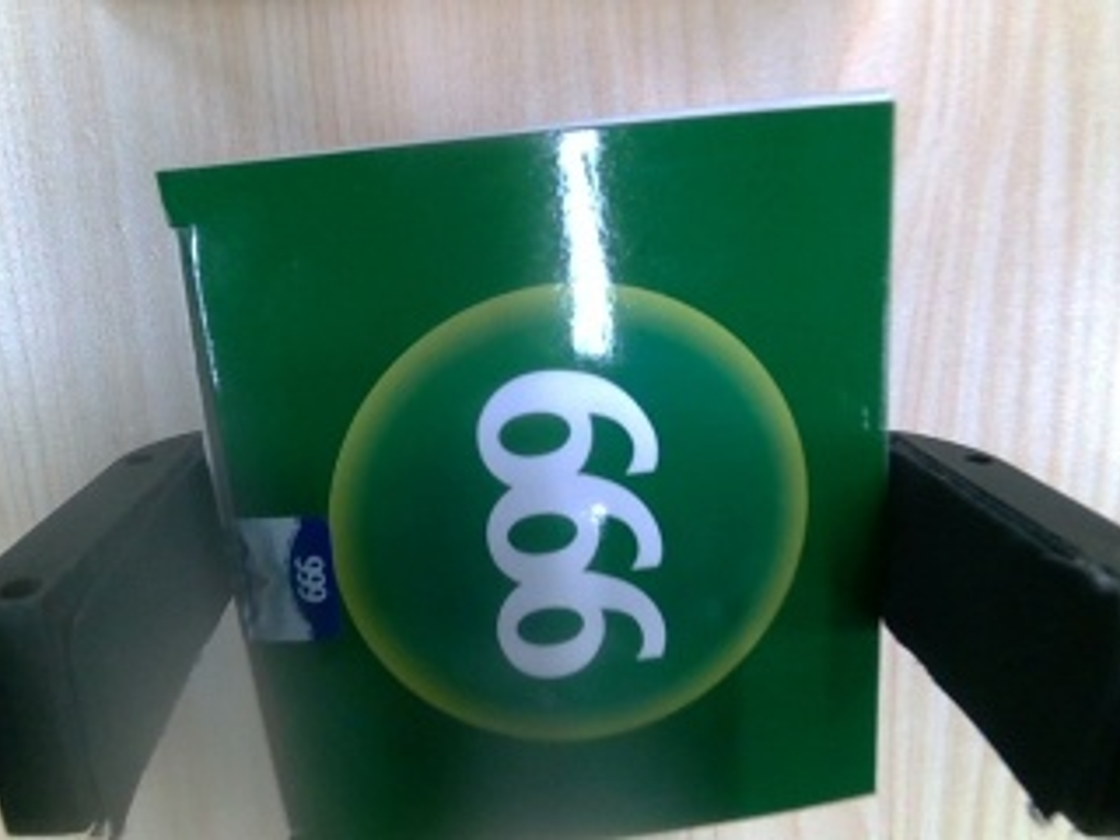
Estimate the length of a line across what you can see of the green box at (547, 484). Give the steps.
Physical size: about 6.9 cm
Edges: (240, 515), (884, 451)
Size in the image = sqrt((884 - 240)^2 + (515 - 451)^2) = 647 px
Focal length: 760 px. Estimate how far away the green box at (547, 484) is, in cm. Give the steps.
Distance = focal length * physical size / size in the image = 760 * 6.9 / 647 = 8.1 cm
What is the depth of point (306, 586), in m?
0.08
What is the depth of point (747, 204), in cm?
7.3
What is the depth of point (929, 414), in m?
0.17
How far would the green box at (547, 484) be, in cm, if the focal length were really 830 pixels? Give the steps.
Distance = focal length * physical size / size in the image = 830 * 6.9 / 647 = 8.9 cm
